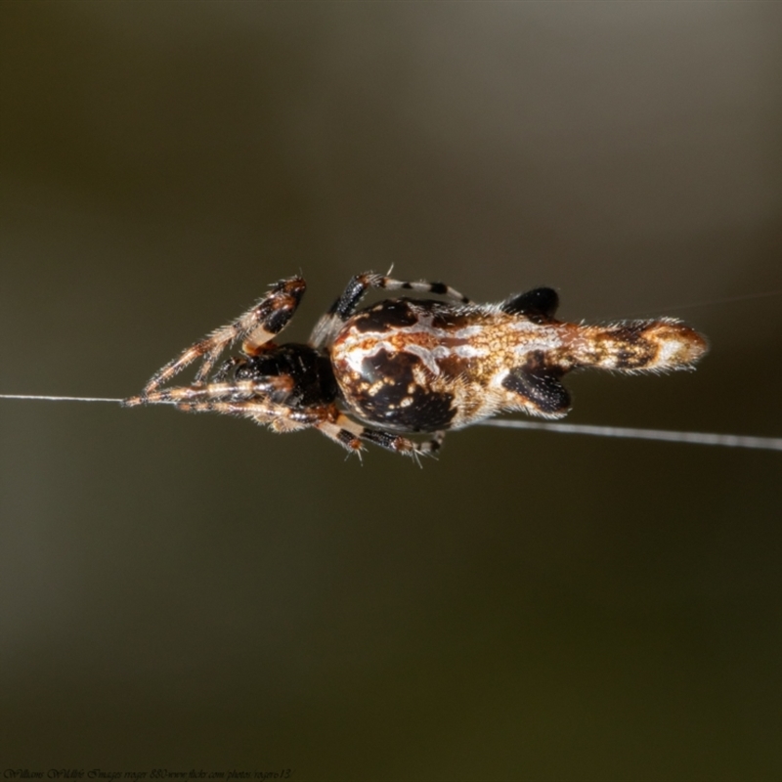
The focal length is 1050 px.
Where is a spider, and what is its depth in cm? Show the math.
Position in the image: (409, 362)
Endpoints: (127, 401), (706, 346)
Span in the image = √((706 − 127)² + (401 − 346)²) = 582 px
True span ≈ 1.5 cm
Distance from the camera = focal length × true span ÷ span in the image = 1050 × 1.5 ÷ 582 = 2.7 cm
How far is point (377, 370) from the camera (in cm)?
2.7
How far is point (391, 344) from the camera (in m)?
0.03
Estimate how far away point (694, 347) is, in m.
0.03
